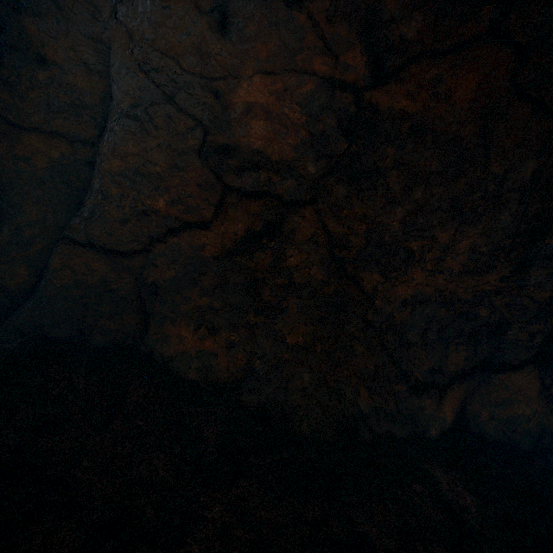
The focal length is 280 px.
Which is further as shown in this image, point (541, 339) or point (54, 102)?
point (541, 339)

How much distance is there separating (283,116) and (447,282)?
10.5 feet

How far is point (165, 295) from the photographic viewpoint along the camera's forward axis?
3598 millimetres

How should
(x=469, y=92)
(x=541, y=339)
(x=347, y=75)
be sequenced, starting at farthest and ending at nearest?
1. (x=541, y=339)
2. (x=347, y=75)
3. (x=469, y=92)

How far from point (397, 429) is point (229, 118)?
444cm

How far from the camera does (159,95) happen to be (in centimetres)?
346

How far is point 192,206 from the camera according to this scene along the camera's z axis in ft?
11.2

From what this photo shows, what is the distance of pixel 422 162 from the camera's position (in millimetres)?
3434

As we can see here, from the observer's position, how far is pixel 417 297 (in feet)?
13.3

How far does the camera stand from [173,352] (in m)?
3.35

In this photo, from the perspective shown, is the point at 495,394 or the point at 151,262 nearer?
the point at 151,262

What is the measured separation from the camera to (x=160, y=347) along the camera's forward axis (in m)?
3.34

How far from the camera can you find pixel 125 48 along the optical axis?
3.36 meters

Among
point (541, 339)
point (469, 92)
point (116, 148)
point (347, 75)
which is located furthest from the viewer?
point (541, 339)

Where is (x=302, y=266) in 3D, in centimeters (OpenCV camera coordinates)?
(34, -13, 354)

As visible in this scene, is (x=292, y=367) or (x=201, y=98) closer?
(x=292, y=367)

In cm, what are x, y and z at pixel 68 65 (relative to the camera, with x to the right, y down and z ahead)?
(-258, -262, 343)

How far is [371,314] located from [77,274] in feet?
12.4

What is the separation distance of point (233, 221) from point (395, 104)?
2.38 meters

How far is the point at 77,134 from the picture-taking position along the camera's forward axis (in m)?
3.59

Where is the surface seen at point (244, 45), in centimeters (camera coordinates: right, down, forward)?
(-37, -270, 322)

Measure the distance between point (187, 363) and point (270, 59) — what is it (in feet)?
12.3

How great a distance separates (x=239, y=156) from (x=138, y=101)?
142 centimetres
